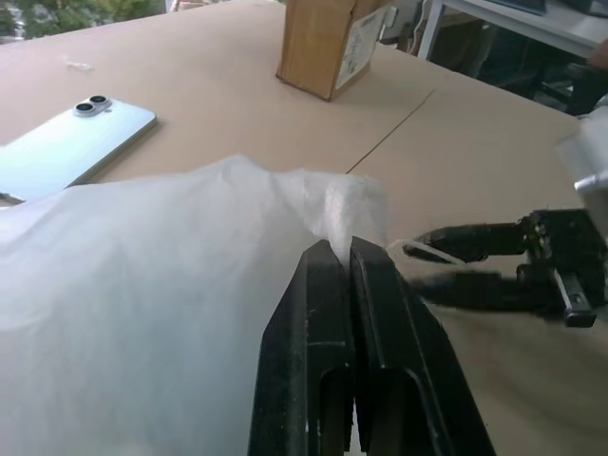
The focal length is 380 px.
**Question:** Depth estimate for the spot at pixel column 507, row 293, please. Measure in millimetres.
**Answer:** Approximately 184 mm

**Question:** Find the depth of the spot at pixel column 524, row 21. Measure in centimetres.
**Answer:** Approximately 97.5 cm

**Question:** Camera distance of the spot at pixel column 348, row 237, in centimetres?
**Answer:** Approximately 9.2 cm

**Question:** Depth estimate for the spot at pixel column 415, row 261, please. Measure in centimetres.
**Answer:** Approximately 23.0 cm

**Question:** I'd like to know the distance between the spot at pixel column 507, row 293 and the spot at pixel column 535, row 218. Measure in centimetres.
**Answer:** Approximately 4.7 cm

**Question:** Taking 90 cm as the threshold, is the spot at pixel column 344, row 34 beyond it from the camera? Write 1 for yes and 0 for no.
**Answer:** 0

